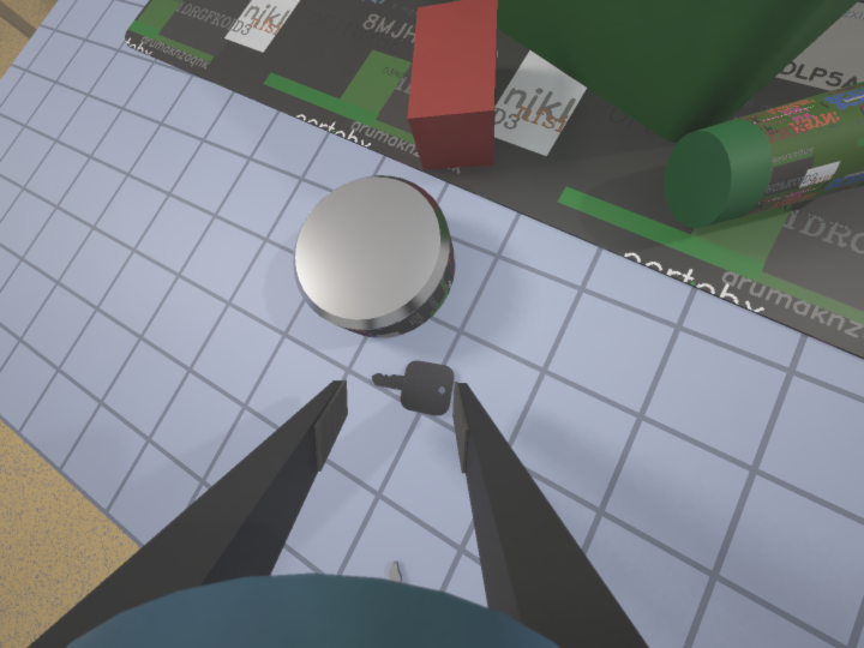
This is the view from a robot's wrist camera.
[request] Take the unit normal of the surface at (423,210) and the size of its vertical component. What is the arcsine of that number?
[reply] 90 deg.
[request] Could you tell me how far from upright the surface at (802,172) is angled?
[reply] 43 deg.
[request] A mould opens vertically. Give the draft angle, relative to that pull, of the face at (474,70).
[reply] 90 deg.
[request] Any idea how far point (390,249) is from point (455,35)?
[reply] 0.121 metres.
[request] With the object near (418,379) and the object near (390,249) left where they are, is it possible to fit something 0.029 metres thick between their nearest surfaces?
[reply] No.
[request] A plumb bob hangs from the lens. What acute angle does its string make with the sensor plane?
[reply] 74 deg.
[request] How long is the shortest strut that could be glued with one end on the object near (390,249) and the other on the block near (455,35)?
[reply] 0.027 metres.
